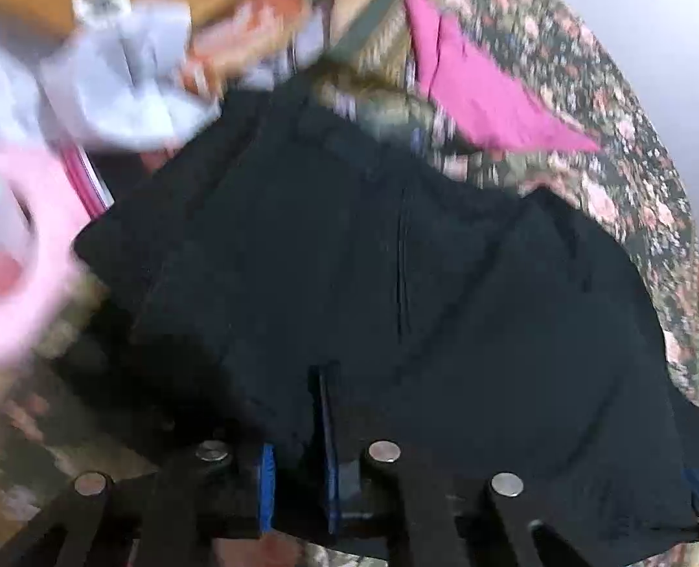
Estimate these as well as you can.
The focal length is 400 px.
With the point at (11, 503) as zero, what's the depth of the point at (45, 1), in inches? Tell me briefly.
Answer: It's 4.4 in deeper.
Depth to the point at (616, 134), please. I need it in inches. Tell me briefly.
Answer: That's 22.1 in.
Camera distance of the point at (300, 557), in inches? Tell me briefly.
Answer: About 4.6 in from the camera.
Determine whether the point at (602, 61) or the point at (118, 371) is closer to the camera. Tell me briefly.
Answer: The point at (118, 371) sits closer.
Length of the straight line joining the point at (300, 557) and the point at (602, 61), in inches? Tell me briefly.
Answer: Estimated: 34.7 in.
